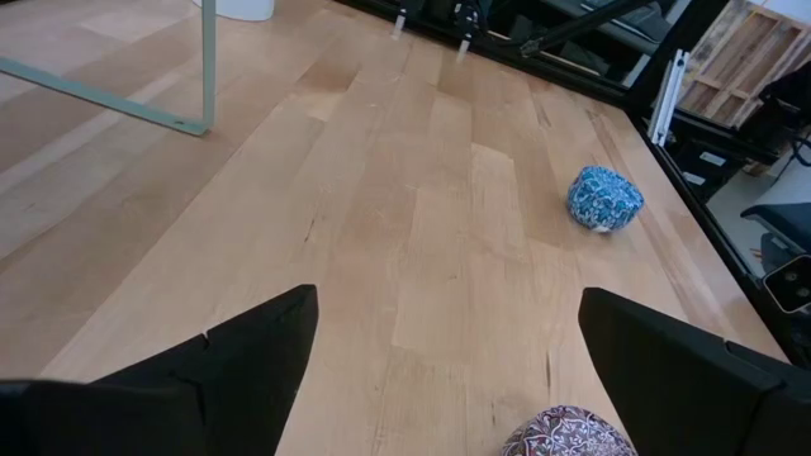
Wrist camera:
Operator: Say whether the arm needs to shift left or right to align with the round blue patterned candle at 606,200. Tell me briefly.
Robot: Hmm, right.
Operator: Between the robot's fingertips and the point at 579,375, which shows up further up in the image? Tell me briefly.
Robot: In the image, the robot's fingertips appear further up.
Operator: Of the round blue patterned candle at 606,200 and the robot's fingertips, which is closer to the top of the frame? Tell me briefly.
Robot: The round blue patterned candle at 606,200 is nearer the top of the frame than the robot's fingertips.
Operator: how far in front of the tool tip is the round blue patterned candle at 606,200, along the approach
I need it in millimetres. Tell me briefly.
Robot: Estimated 256 mm.
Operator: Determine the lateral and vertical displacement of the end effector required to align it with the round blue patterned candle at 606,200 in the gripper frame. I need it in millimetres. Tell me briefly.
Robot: Move 164 mm right and 43 mm down.
